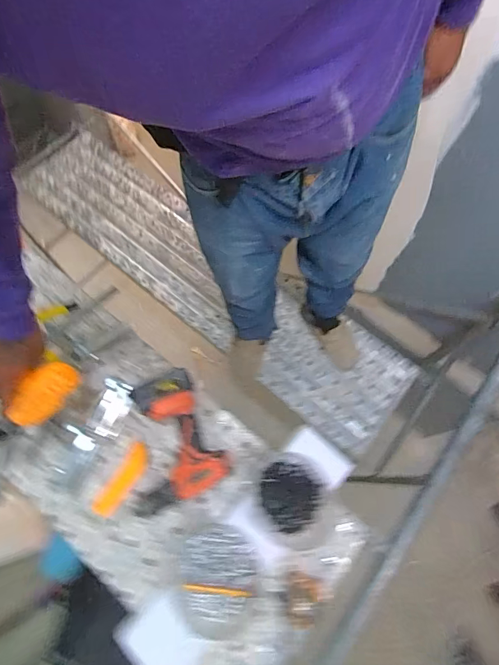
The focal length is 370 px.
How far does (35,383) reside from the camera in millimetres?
595

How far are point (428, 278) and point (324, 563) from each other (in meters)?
1.043

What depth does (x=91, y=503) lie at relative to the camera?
2.427 ft

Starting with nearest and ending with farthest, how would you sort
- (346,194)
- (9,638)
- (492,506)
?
(346,194) → (9,638) → (492,506)

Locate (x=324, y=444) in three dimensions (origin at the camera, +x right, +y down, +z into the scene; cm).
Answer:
(15.3, 22.9, 75.8)

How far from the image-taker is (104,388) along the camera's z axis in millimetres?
799

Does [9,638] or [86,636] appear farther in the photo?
[9,638]

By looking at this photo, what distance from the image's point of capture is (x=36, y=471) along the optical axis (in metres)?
0.757

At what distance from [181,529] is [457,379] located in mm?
1319

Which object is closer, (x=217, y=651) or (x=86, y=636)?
(x=217, y=651)

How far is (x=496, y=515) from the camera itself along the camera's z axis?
7.091ft

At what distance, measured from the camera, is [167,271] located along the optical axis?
1.418 m

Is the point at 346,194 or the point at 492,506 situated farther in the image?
the point at 492,506

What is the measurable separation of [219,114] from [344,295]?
2.605ft

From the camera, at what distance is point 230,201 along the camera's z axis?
21.32 inches

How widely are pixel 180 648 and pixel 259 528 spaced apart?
0.777ft

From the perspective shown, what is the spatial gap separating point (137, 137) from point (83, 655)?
70.50 inches

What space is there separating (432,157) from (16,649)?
2.659 m

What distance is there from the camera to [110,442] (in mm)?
771

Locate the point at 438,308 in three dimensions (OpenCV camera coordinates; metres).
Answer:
(0.673, -0.085, 1.325)

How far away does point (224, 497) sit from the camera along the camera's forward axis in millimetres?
731

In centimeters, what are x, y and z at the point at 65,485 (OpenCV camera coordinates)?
(-37.3, 31.1, 75.4)

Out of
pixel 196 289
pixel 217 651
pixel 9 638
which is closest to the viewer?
pixel 217 651
